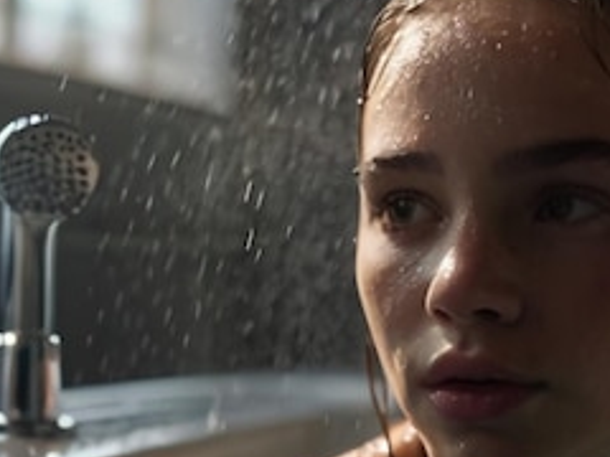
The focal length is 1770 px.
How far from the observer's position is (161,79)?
3.97 feet

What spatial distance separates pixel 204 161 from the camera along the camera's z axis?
1.13 m

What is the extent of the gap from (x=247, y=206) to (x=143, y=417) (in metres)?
0.26

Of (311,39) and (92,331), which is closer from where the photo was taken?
(311,39)

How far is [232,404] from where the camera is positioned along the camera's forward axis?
4.27ft

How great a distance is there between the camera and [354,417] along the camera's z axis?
1.26 metres

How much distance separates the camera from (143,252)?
3.82 ft

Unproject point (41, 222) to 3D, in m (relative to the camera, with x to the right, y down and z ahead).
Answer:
(-0.16, 0.00, 1.09)

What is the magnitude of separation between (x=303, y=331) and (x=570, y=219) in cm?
36

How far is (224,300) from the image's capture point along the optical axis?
1.11 metres

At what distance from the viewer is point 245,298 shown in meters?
1.07

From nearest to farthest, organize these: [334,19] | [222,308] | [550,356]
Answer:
[550,356]
[334,19]
[222,308]

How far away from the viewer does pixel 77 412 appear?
4.05 ft

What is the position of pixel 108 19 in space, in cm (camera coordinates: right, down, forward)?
(-15, -16, 136)

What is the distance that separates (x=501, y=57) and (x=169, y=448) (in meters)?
0.44

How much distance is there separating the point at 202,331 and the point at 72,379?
10cm

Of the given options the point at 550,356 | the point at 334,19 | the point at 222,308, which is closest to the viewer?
the point at 550,356

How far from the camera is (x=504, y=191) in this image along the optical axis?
722 mm

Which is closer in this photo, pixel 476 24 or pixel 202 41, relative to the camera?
pixel 476 24

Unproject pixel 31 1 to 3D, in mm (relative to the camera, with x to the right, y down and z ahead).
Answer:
(-203, -169, 1334)

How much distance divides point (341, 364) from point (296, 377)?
0.13 m

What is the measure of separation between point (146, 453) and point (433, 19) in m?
0.40
